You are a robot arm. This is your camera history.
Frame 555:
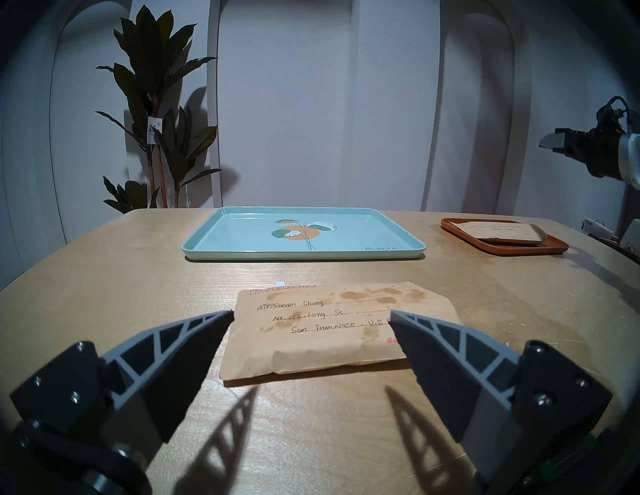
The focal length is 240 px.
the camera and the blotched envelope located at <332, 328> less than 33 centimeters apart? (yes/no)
yes

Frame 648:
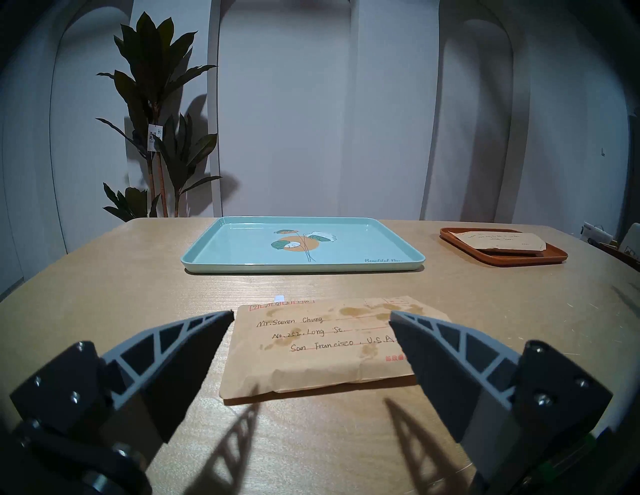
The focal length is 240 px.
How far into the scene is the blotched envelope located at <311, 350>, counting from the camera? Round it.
17 centimeters

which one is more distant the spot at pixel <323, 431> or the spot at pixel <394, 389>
the spot at pixel <394, 389>

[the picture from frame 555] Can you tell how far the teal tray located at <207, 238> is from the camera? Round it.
37 centimeters

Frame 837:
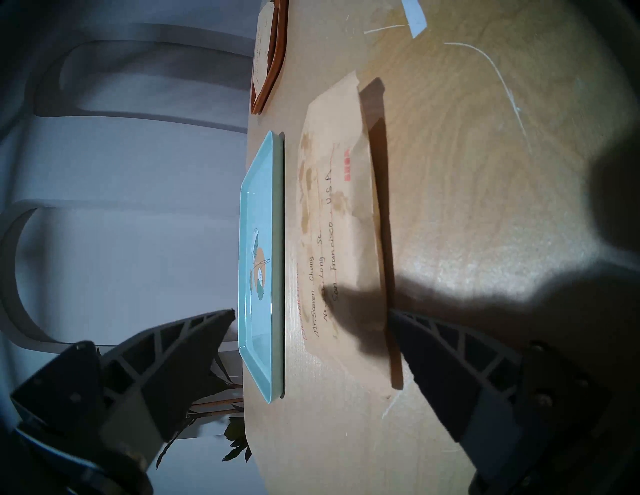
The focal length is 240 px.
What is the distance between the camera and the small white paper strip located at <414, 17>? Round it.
11 centimeters

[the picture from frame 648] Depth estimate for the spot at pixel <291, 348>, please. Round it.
17 centimeters

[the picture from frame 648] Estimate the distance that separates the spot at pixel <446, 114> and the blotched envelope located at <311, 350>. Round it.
192 centimeters

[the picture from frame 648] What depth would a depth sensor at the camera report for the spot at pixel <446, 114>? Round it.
155 centimeters

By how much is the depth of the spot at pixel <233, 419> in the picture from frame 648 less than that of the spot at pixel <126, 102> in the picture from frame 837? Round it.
120 centimeters

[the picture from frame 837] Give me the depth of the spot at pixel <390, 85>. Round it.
13 centimeters

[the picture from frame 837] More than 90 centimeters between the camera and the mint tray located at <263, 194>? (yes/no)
no

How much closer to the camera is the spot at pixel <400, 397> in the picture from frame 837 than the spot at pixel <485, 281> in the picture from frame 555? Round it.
17 centimeters

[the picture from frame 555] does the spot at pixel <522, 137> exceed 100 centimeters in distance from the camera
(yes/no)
yes

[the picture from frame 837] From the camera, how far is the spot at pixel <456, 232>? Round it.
9 centimeters

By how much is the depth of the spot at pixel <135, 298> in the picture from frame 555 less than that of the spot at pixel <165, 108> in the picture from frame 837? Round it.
122 centimeters

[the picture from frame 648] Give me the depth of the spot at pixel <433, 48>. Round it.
122 centimeters

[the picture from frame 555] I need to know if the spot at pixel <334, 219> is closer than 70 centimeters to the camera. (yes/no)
yes

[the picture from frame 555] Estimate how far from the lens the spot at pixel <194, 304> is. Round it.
22 centimeters

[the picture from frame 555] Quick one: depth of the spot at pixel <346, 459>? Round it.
11 centimeters

